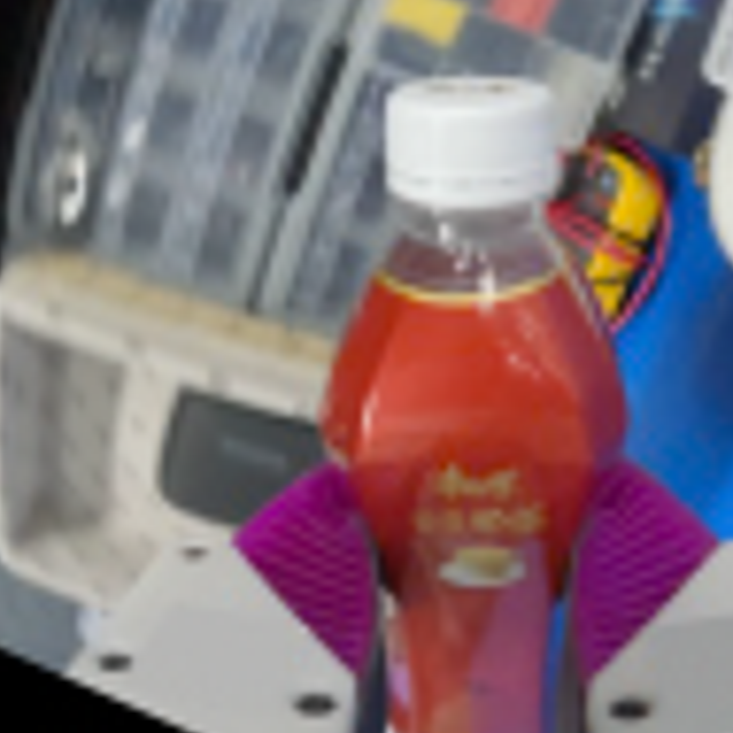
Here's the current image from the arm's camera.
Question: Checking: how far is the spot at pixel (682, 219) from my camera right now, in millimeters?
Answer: 334 mm

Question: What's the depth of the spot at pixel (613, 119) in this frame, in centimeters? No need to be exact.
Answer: 32 cm

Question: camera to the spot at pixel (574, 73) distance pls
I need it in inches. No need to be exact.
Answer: 12 in

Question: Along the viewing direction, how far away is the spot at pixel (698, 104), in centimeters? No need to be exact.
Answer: 26 cm

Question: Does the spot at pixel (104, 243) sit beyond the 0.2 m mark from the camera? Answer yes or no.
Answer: Yes

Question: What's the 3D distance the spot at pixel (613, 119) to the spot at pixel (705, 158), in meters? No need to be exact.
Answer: 0.07 m

